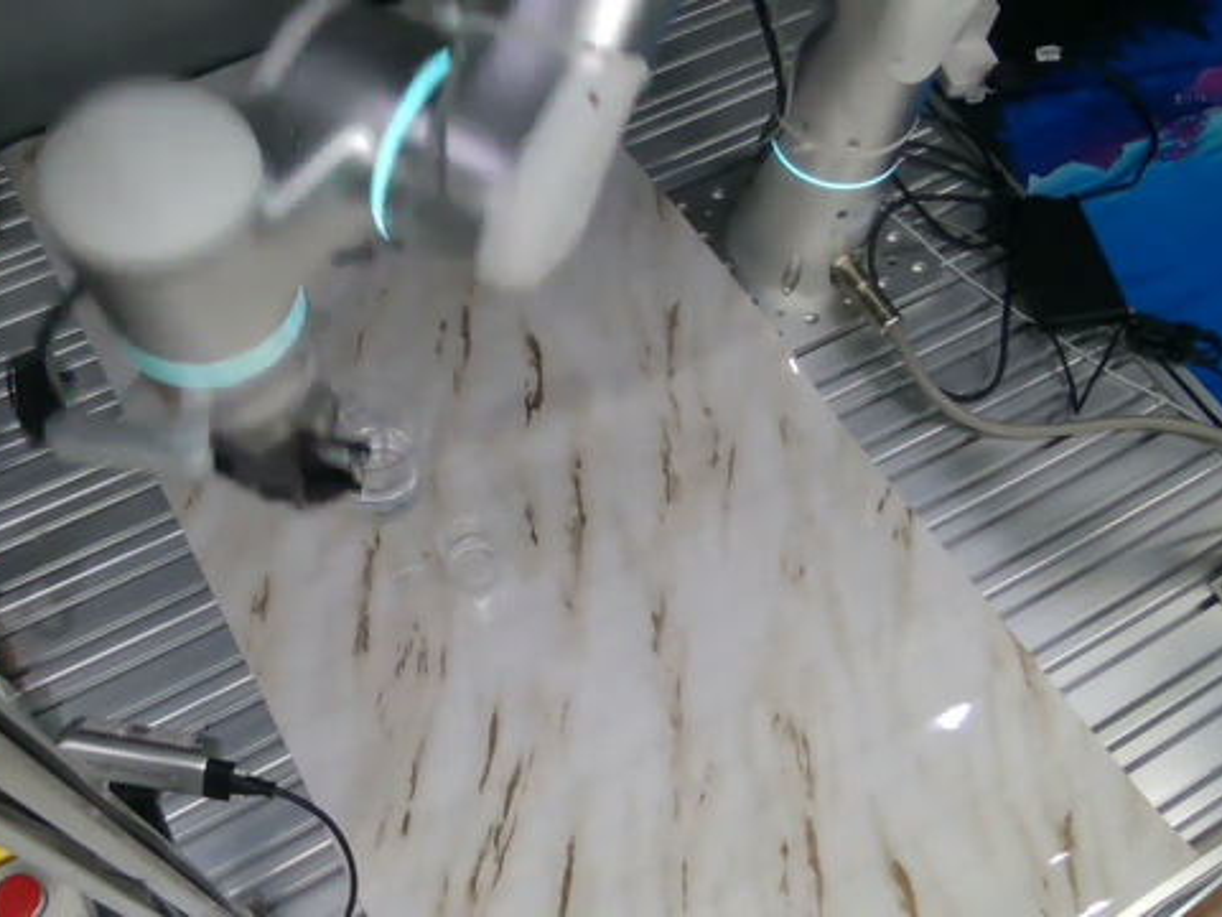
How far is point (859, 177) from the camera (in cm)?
107.4
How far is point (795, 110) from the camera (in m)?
1.04
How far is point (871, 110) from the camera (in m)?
1.00
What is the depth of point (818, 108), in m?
1.02
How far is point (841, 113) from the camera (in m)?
1.01
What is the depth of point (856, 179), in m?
1.08
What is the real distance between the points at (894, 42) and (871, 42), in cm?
2.1
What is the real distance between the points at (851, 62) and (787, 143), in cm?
12.0
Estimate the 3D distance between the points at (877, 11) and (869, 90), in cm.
8.6
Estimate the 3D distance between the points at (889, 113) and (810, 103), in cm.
6.7
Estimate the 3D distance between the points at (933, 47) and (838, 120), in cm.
9.9
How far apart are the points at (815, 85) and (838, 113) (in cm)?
3.1
